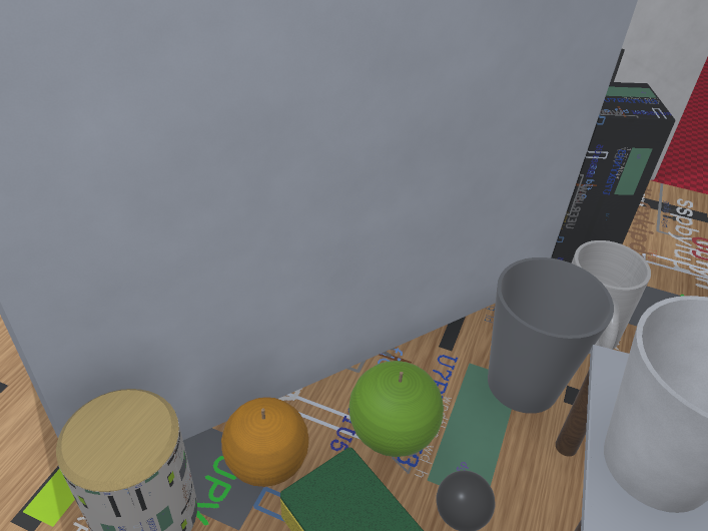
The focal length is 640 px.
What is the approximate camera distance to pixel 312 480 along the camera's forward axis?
0.464 metres

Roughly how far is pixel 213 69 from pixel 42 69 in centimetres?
8.4

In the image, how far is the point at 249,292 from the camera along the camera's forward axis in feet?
1.503

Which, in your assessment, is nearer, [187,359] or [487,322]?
[187,359]

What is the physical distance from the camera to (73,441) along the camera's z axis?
1.294 ft

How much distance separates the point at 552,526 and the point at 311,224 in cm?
29.0

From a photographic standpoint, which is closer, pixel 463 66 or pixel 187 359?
pixel 463 66

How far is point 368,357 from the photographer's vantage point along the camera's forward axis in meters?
0.593

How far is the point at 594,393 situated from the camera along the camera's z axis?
1.447 ft

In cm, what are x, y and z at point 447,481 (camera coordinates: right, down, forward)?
(6.8, 15.8, 46.9)

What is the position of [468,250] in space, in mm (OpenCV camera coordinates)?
(102, -13, 573)

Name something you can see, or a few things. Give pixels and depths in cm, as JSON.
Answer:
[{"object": "cup", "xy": [549, 307], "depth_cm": 56.3}, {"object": "ball", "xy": [465, 501], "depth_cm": 45.3}, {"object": "can", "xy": [129, 475], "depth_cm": 37.9}]

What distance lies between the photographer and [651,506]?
1.246 feet

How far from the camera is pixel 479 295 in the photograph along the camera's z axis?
2.071ft

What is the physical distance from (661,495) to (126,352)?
1.125ft

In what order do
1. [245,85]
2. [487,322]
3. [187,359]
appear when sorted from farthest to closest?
[487,322] → [187,359] → [245,85]

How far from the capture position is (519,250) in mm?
620

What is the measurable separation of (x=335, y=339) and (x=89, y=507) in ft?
0.757
